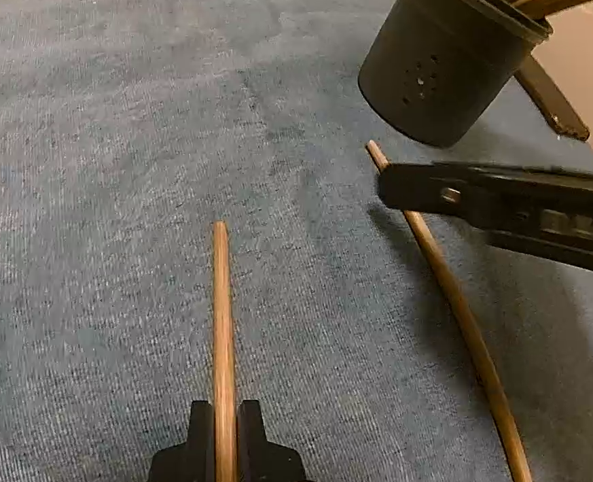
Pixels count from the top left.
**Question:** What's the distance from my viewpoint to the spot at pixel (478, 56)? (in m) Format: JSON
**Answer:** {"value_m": 0.18}

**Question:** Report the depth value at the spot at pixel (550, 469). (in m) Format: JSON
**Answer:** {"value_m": 0.15}

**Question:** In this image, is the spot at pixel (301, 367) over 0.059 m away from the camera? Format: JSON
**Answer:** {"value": true}

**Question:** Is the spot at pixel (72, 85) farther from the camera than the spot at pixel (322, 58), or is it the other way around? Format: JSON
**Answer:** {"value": "spot at pixel (322, 58)"}

